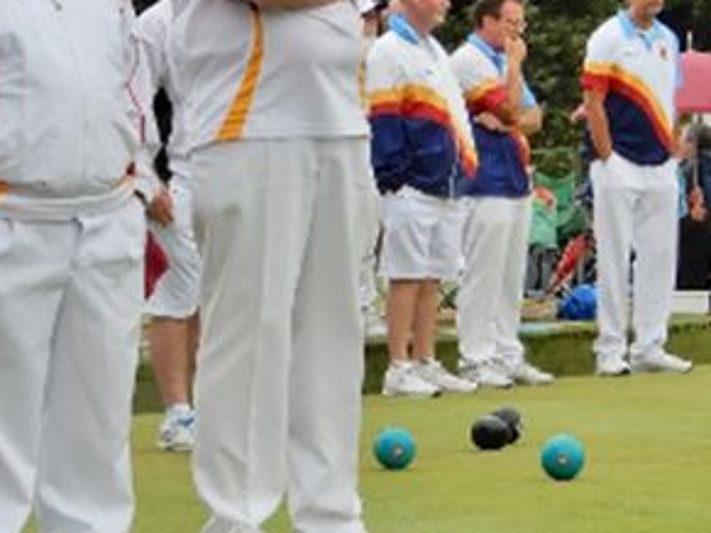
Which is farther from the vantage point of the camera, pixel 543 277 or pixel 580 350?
pixel 543 277

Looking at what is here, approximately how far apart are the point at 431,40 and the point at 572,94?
30808 millimetres

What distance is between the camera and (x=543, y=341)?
54.2 ft

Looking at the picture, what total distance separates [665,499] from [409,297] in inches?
199

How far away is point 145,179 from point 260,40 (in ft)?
1.30

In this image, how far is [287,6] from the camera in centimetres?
771

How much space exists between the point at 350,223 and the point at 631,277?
31.7 ft

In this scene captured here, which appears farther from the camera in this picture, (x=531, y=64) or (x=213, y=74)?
(x=531, y=64)

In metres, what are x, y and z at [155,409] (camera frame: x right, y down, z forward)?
(-0.78, 0.56, 13.94)

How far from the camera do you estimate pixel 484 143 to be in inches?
621

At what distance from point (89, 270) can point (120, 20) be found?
0.54m

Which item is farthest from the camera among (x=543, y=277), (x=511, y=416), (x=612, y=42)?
(x=543, y=277)

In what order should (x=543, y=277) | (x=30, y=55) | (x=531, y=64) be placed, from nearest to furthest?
(x=30, y=55) < (x=543, y=277) < (x=531, y=64)

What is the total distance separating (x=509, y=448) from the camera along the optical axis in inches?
463

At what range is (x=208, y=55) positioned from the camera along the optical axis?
7857 mm

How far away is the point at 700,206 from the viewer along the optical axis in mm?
18479

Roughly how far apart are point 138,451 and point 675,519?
310 cm

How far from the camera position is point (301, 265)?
315 inches

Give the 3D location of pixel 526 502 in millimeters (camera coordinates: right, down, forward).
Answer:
(464, 641, 9795)

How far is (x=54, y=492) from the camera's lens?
7.68 metres

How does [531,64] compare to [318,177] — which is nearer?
[318,177]

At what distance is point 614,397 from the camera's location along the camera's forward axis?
14.4 m

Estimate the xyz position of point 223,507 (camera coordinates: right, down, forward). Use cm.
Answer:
(-29, 52, 781)
